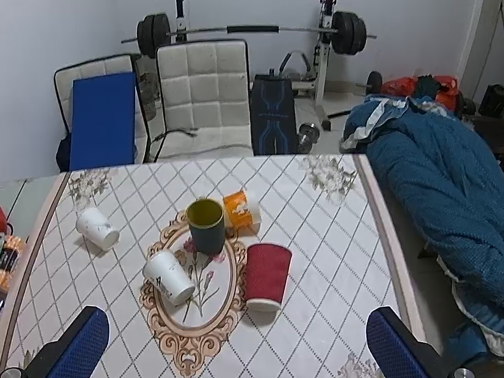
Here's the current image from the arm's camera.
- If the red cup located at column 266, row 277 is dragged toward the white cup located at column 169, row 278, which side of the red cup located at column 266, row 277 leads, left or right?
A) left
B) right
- A
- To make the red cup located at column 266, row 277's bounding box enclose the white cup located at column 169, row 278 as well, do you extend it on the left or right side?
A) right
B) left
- B
